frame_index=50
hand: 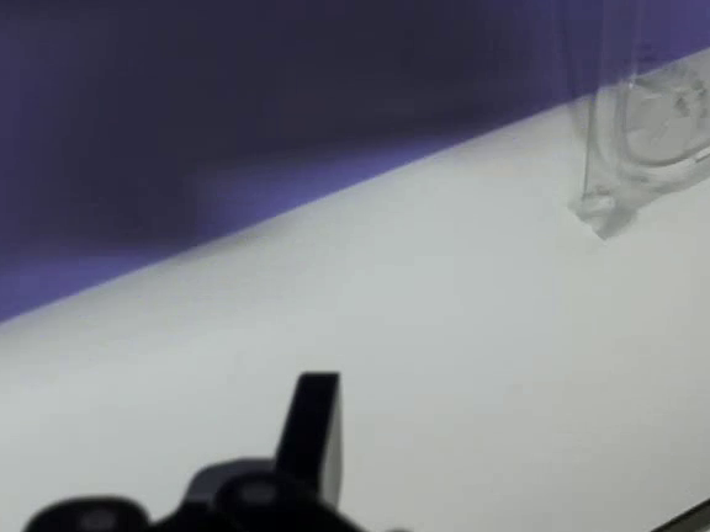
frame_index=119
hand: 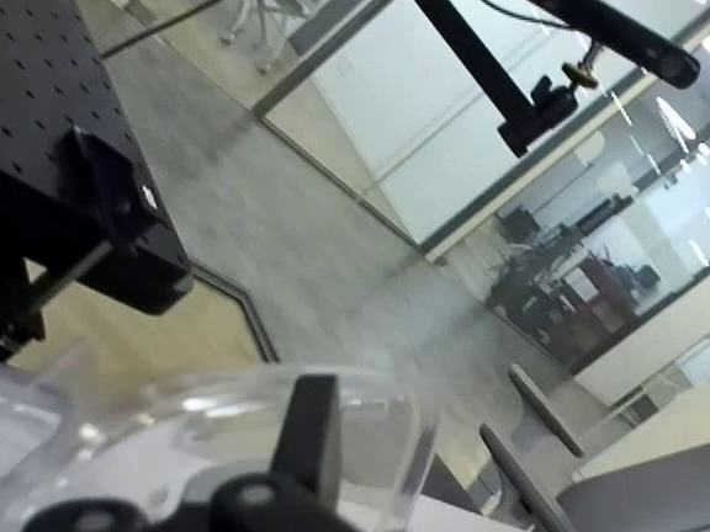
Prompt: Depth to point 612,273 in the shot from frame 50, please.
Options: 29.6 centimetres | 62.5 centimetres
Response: 29.6 centimetres

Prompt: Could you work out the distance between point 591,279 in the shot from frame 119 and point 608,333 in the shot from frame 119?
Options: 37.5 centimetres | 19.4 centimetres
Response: 37.5 centimetres

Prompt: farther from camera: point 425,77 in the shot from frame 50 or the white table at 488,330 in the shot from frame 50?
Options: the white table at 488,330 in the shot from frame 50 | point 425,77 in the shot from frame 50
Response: the white table at 488,330 in the shot from frame 50

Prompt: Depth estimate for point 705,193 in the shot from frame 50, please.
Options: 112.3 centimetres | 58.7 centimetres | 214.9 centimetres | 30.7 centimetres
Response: 30.7 centimetres

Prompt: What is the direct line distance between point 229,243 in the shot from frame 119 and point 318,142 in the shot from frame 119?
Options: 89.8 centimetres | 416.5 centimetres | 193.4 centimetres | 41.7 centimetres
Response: 193.4 centimetres

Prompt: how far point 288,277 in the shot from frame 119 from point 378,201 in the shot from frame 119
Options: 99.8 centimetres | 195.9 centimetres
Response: 195.9 centimetres

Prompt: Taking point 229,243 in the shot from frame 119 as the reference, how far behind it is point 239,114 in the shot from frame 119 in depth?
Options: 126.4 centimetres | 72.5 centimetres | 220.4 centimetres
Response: 126.4 centimetres

